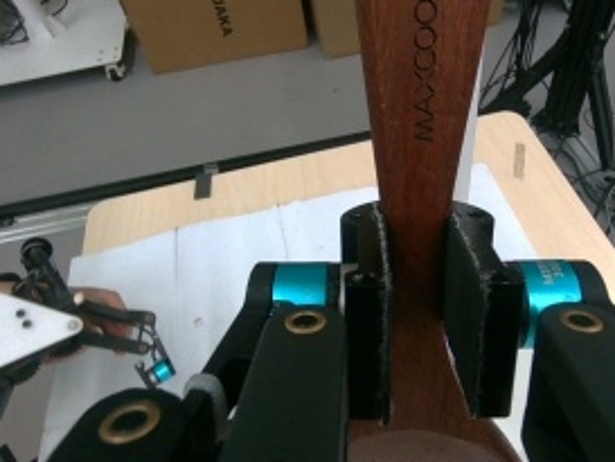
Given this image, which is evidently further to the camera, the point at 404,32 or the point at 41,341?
the point at 41,341

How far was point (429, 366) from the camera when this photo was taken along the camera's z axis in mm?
95

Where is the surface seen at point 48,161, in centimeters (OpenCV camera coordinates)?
(-84.8, -23.2, 171.3)

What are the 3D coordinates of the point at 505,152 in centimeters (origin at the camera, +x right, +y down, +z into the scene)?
(25.7, -10.2, 60.7)

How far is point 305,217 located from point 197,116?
50.17 inches

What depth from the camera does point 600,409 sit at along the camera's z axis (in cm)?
4.9

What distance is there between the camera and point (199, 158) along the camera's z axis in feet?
5.24

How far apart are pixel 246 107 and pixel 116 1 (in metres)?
0.95

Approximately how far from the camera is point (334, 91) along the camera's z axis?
1.69 m

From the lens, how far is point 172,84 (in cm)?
187.4

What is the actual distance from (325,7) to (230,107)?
47.3 centimetres

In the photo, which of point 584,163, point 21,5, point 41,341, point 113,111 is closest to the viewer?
point 41,341

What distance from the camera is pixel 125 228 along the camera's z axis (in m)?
0.62

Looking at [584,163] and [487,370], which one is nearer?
[487,370]

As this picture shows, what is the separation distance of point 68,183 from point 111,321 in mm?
1419

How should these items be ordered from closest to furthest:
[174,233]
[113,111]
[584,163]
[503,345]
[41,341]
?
[503,345] < [41,341] < [174,233] < [584,163] < [113,111]

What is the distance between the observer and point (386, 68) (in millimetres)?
73

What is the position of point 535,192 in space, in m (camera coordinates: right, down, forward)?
(0.273, -0.046, 0.560)

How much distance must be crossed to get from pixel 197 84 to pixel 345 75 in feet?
1.80

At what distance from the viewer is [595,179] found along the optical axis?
126.7 centimetres

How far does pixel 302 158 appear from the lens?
0.66 m

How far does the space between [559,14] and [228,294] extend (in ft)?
6.10

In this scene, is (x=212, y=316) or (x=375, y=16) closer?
(x=375, y=16)
